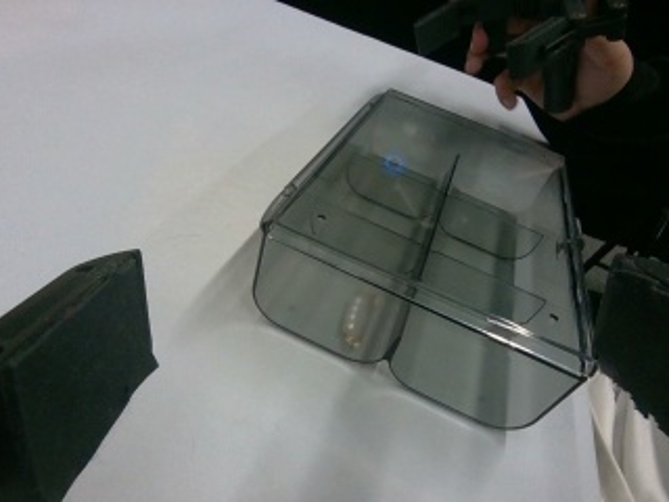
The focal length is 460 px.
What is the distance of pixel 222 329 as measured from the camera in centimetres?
18.2

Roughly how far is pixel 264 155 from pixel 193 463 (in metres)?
0.195

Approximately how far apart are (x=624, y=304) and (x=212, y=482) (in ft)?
0.403

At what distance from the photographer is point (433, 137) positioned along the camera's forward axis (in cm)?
30.8

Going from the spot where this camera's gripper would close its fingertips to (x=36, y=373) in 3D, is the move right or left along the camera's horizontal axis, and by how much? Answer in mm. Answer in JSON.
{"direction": "left", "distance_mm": 47}

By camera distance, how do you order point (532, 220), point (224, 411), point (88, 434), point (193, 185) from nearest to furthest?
point (88, 434), point (224, 411), point (193, 185), point (532, 220)

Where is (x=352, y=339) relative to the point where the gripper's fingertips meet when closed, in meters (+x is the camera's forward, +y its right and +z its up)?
(0.065, -0.001, -0.027)

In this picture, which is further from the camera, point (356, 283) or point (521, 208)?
point (521, 208)

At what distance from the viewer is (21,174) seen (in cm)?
21.6

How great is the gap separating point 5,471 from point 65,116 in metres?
0.258

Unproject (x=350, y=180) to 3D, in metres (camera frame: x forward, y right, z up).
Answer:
(0.289, 0.010, 0.044)

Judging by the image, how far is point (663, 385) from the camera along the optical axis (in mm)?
75

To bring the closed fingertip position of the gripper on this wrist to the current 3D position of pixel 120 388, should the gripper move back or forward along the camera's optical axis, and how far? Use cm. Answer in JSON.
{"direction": "back", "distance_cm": 3.6}

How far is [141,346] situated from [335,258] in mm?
87

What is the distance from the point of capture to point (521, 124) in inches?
18.73

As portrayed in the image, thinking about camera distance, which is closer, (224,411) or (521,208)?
(224,411)

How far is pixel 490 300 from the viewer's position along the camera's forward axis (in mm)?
209

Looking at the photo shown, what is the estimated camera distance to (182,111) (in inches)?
11.95

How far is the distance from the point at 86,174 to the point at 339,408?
0.565 ft

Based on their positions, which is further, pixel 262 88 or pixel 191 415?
pixel 262 88

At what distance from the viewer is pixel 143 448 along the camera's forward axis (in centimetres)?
14.0

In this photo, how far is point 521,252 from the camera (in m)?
0.277

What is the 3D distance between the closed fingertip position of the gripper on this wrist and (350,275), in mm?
46

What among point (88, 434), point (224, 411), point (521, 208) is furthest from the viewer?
point (521, 208)

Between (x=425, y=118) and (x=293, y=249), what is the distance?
180mm

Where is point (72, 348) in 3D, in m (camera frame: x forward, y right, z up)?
(0.065, -0.038, -0.014)

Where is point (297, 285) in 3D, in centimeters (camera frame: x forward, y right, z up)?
(17.2, -1.4, -1.3)
